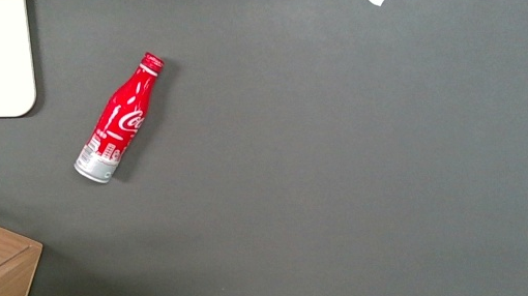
(1) Looking at this picture, how long is the bottle? (Unit: mm) Digits only.
Solution: 189
(2) How broad is the bottle? (Unit: mm) Digits only.
Solution: 51
(3) Need depth of the bottle from the camera. (Unit: mm) Digits only.
Solution: 526
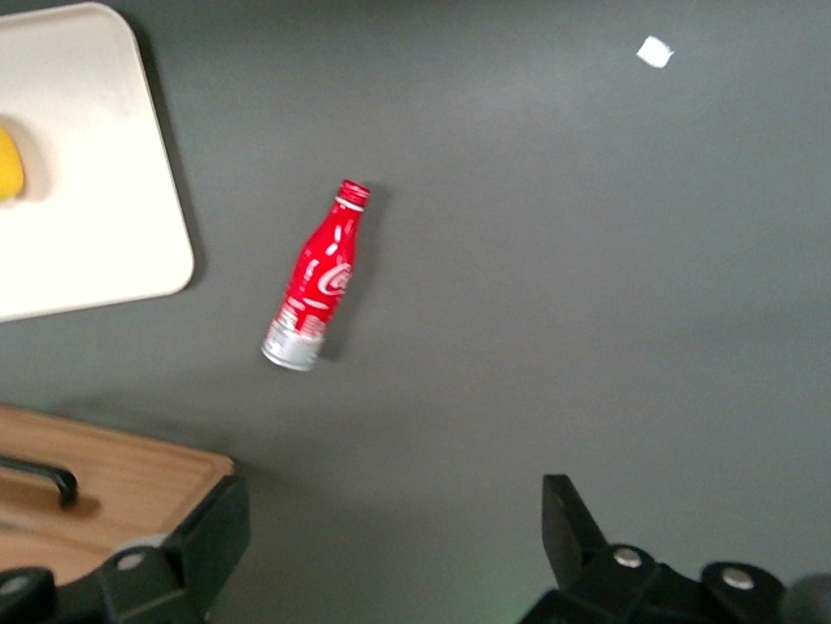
(4) Need depth of the bottle from the camera. (Unit: mm) Digits only.
Solution: 456
